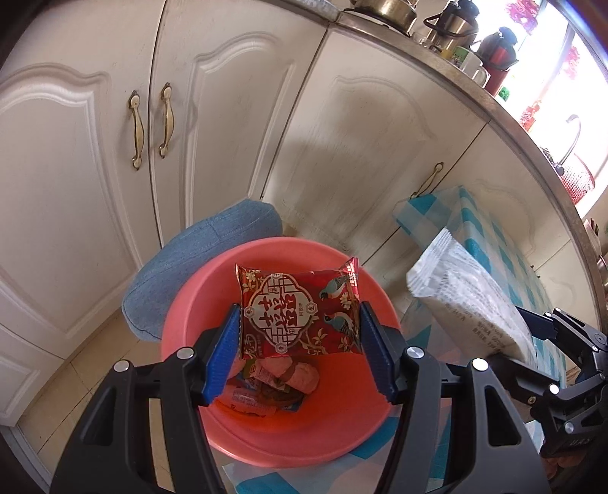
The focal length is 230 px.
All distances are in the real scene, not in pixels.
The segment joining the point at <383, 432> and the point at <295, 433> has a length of 10.7 centimeters.
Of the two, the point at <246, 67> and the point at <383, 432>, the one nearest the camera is the point at <383, 432>.
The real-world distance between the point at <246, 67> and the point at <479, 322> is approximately 47.2 centimeters.
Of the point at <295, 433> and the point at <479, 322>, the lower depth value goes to the point at <479, 322>.
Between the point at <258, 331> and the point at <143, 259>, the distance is 48.7 centimeters.
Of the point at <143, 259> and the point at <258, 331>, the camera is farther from the point at <143, 259>.
